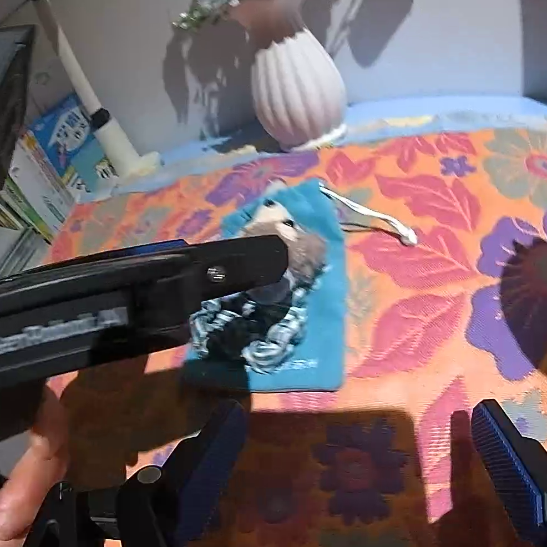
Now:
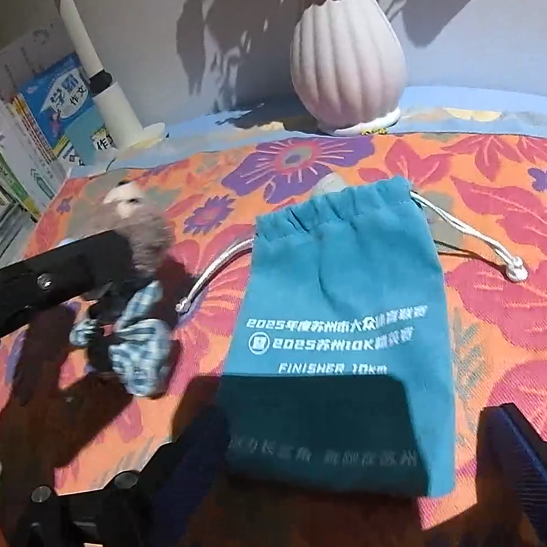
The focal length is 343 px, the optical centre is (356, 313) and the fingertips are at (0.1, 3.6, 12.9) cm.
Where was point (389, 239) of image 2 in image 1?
[307, 221]
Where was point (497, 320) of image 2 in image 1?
[390, 271]
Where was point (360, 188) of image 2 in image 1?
[288, 189]
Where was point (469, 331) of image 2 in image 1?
[367, 280]
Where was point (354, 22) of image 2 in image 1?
[296, 59]
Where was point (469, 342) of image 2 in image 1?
[366, 287]
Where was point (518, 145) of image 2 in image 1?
[436, 141]
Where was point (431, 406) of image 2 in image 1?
[330, 330]
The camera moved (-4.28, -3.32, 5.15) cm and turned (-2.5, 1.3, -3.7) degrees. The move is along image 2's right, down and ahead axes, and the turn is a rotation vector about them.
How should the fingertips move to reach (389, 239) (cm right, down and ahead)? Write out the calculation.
In image 1: (307, 221)
Lens distortion: small
Corrected for the turn = (307, 221) rotated by (2.5, -1.3, 3.7) degrees = (305, 201)
Parallax in x = 305 - 389 = -84 px
Pixels from centre = 305 - 356 = -51 px
Depth = (focal length * move right - pixels from centre * move ahead) / parallax = (343 * (-4.28) - (-51) * 5.15) / (-84) = (-1468.04 - (-262.65)) / (-84) = -1205.39 / (-84) = 14.3 cm
Right of the camera = (x - centre x) * depth / focal length = (389 - 356) * 14.3 / 343 = 1.4 cm
Down from the camera = (y - centre y) * depth / focal length = (239 - 313) * 14.3 / 343 = -3.1 cm
From the fingertips = (right, down, depth) - fingertips = (1.4, -3.1, 14.3) - (0.1, 3.6, 12.9) = (1.3, -6.7, 1.4) cm
If I closed now, would that point be between the fingertips? no
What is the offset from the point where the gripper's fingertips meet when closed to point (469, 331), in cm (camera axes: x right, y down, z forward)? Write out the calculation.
In image 1: (367, 280)
Lens distortion: small
Corrected for the turn = (367, 280) rotated by (2.5, -1.3, 3.7) degrees = (362, 265)
Parallax in x = 362 - 469 = -107 px
Pixels from centre = 362 - 356 = 6 px
Depth = (focal length * move right - pixels from centre * move ahead) / parallax = (343 * (-4.28) - 6 * 5.15) / (-107) = (-1468.04 - 30.9) / (-107) = -1498.94 / (-107) = 14.0 cm
Right of the camera ~ 4.8 cm
Down from the camera ~ 0.8 cm
From the fingertips = (right, down, depth) - fingertips = (4.8, 0.8, 14.0) - (0.1, 3.6, 12.9) = (4.7, -2.8, 1.1) cm
If I closed now, would that point be between the fingertips? no
